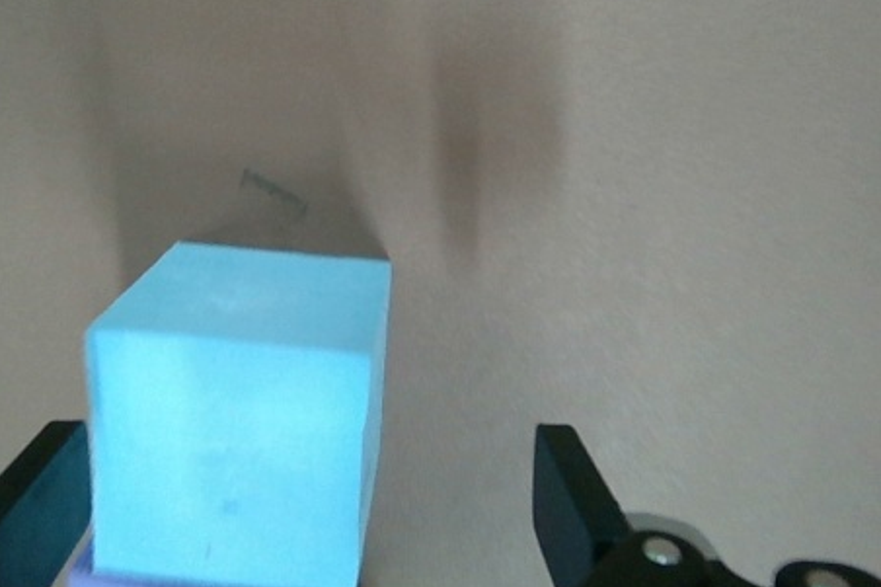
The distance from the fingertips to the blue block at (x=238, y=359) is 3.6 cm.
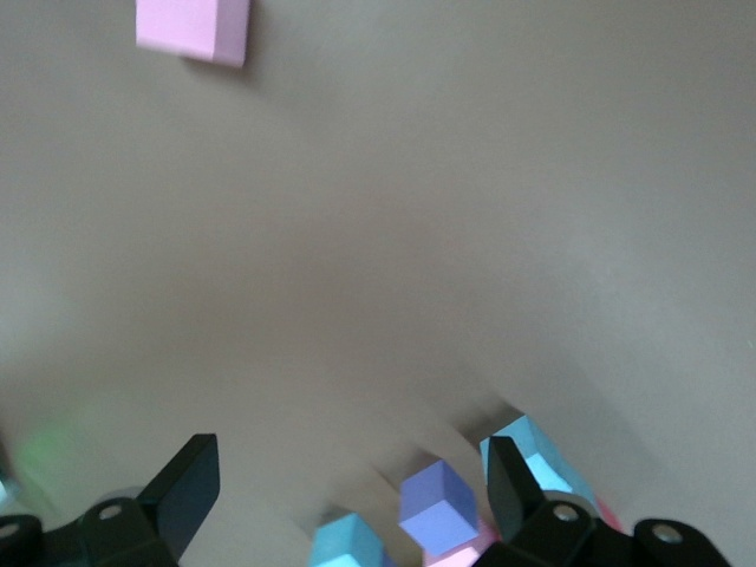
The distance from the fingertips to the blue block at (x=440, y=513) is 35.3 cm.
